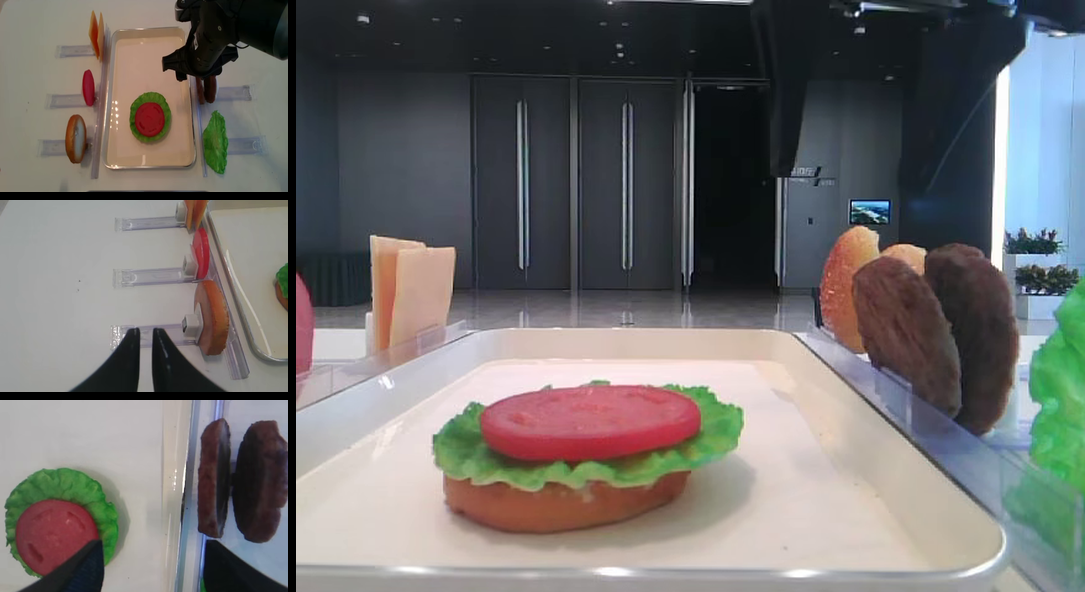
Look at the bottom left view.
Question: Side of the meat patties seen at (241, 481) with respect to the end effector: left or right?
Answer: right

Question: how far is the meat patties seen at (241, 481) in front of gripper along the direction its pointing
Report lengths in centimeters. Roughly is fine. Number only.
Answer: 8

